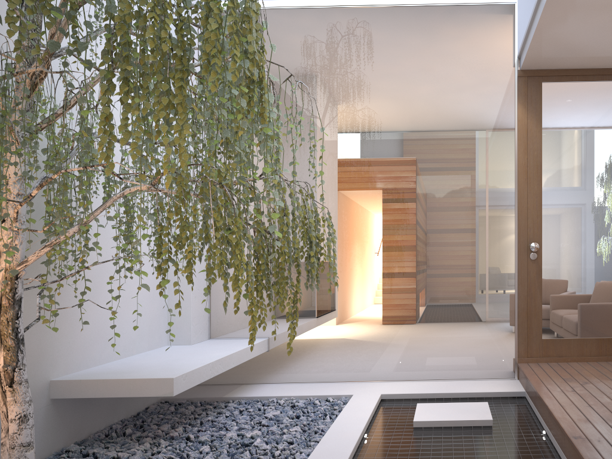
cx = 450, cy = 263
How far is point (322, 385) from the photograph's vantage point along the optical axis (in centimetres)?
416

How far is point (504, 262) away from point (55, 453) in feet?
10.5

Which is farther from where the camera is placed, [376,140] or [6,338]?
[376,140]

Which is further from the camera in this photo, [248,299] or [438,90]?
[438,90]

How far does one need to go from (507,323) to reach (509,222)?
0.85 m

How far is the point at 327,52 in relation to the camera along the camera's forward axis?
166 inches

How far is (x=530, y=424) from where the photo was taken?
3.21 m

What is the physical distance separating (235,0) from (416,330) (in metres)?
3.09

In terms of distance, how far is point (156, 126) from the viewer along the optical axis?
5.28 ft

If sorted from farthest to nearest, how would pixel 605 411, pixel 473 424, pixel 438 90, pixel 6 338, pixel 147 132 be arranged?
pixel 438 90 > pixel 473 424 > pixel 605 411 > pixel 6 338 > pixel 147 132

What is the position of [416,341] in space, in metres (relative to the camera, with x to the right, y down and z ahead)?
(-0.25, 0.66, 4.23)

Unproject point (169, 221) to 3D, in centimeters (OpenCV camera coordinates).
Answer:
(-97, -15, 175)

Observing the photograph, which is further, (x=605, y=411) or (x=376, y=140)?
(x=376, y=140)

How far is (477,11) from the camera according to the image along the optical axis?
4225 mm

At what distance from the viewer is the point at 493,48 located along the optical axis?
4.23 metres

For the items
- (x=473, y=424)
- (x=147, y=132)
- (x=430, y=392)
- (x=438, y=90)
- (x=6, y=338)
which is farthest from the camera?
(x=438, y=90)

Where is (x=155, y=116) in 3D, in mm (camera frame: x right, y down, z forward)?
(-831, -415, 1415)

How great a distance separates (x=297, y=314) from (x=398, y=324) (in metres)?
1.99

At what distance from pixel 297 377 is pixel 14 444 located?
238 cm

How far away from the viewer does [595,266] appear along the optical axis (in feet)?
13.9

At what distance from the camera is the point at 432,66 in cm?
423

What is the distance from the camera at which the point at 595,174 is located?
4230 millimetres

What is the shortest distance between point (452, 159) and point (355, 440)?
240cm
